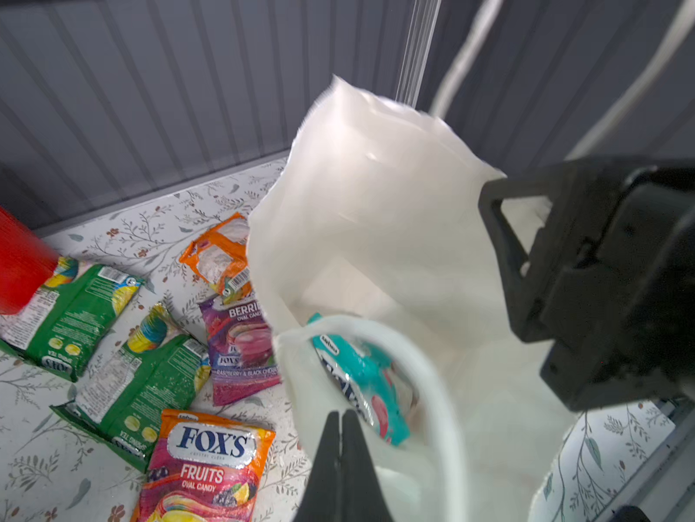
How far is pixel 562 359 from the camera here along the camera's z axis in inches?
3.80

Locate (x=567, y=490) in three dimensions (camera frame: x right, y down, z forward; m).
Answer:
(0.264, 0.258, 0.357)

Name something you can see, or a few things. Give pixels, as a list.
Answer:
- teal snack (363, 375)

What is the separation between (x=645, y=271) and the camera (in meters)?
0.071

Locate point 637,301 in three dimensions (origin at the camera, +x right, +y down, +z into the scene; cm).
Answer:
(7.2, 0.9, 7.4)

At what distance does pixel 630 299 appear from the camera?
0.245 feet

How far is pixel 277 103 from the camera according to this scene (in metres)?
0.586

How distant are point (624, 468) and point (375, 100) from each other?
507 millimetres

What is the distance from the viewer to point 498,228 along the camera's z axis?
147 millimetres

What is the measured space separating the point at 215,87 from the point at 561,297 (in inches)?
23.18

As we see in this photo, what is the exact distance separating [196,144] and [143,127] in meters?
0.088

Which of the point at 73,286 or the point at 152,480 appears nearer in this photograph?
the point at 152,480

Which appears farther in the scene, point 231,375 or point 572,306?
point 231,375

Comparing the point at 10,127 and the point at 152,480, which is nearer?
the point at 152,480

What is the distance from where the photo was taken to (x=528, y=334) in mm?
117

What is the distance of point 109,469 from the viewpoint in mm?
334

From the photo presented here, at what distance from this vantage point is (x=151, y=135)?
0.509 metres

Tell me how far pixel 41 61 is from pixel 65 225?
25.2cm
